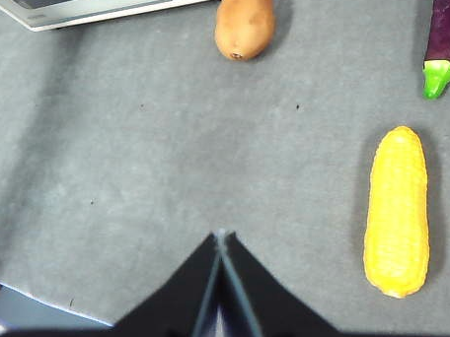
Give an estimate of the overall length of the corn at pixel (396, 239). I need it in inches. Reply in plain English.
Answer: The longest side of the corn at pixel (396, 239) is approximately 5.1 in.
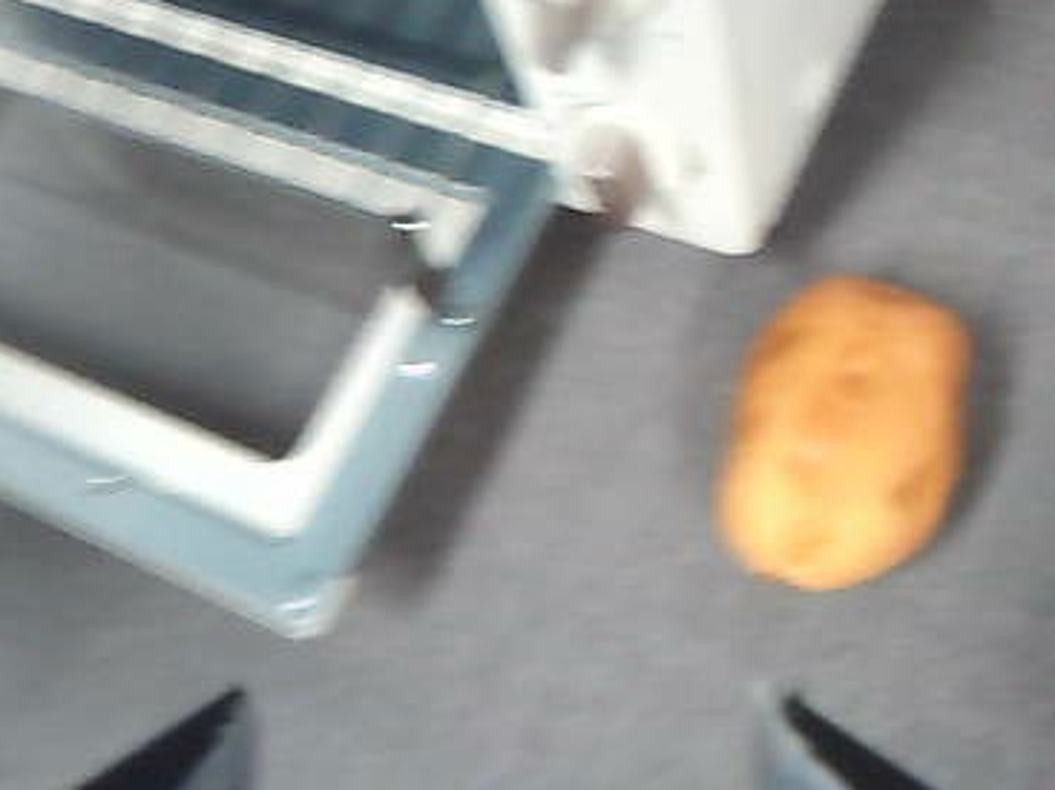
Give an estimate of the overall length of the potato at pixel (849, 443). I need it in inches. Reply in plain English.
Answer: The longest side of the potato at pixel (849, 443) is approximately 3.3 in.
